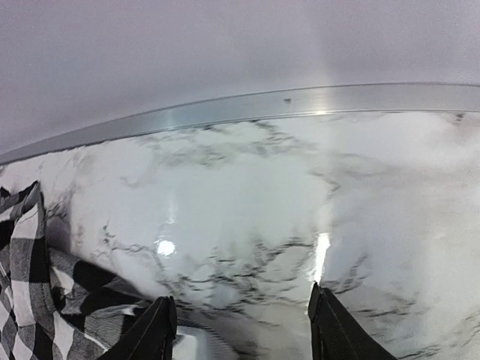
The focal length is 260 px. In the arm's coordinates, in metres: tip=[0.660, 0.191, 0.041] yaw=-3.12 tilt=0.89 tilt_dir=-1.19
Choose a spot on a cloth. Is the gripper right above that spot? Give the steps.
Cloth: at (67, 309)
Spot straight below the gripper: (258, 301)
Error right in the image ≈ -0.139 m
Error up in the image ≈ -0.021 m
Image right, in the arm's axes = (cos(yaw), sin(yaw)) = (cos(-3.12), sin(-3.12)) = (-1.000, -0.022)
Image up, in the arm's axes = (-sin(yaw), cos(yaw)) = (0.022, -1.000)
Move = error right × image right + error up × image up = -0.139 × (-1.000, -0.022) + (-0.021) × (0.022, -1.000) = (0.139, 0.024) m
New position = tip + move = (0.660, 0.191) + (0.139, 0.024) = (0.799, 0.215) m
Distance to move = √(0.139² + 0.024²) = 0.141 m
Lined up (within 0.02 m)? 0.141 ≥ 0.02, so no
